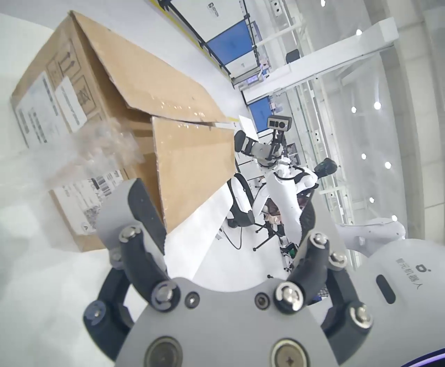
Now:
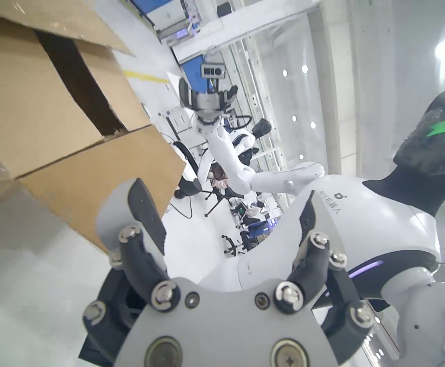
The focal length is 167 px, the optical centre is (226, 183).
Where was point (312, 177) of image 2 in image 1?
[390, 237]
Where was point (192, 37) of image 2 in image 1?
[261, 81]
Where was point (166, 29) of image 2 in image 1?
[240, 76]
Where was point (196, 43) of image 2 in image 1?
[264, 86]
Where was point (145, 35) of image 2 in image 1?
[222, 82]
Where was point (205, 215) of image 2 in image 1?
[254, 249]
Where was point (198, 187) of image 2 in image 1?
[251, 219]
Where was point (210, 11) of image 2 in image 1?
[279, 58]
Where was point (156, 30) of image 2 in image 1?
[231, 77]
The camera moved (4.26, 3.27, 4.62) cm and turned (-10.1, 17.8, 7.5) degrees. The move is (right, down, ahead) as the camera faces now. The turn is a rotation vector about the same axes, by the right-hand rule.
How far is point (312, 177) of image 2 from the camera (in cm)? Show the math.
Match in image 1: (390, 237)
Lens distortion: too large to triangulate
Estimated depth ≈ 56.3 cm
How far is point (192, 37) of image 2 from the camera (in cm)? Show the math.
Match in image 1: (261, 81)
Lens distortion: too large to triangulate
Estimated depth ≈ 486.3 cm
